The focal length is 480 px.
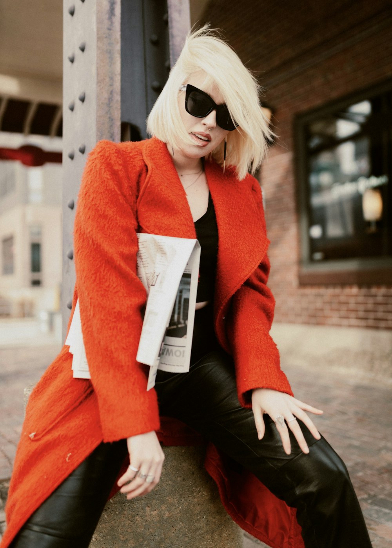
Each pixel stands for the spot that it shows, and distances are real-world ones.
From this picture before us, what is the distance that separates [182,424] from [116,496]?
0.34 meters

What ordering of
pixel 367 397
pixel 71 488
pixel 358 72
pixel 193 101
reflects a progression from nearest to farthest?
pixel 71 488, pixel 193 101, pixel 367 397, pixel 358 72

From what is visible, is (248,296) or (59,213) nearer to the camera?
(248,296)

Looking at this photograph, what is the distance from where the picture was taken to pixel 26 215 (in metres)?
28.5

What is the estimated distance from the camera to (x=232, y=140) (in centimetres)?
189

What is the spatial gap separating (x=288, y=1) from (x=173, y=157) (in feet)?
24.6

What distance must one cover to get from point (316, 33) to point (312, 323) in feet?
14.9

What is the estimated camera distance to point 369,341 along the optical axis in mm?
6672

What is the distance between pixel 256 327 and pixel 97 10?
4.76 feet

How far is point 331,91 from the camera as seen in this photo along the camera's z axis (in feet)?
24.6

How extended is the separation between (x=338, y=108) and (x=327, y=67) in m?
0.66

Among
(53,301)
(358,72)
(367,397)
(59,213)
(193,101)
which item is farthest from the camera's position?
(59,213)

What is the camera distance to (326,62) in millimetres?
7492

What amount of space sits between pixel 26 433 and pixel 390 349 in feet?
19.1

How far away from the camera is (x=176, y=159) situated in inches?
69.4

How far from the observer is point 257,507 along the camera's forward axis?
1689 millimetres

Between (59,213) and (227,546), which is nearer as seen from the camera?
(227,546)

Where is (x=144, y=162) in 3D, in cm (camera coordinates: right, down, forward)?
(-17, -37, 161)

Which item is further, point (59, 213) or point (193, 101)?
point (59, 213)

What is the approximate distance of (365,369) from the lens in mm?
6238

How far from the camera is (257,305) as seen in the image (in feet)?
5.75

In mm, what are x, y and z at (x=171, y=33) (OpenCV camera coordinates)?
(-112, -1119, 2242)

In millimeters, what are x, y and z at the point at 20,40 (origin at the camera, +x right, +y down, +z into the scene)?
(-2784, -3712, 7672)
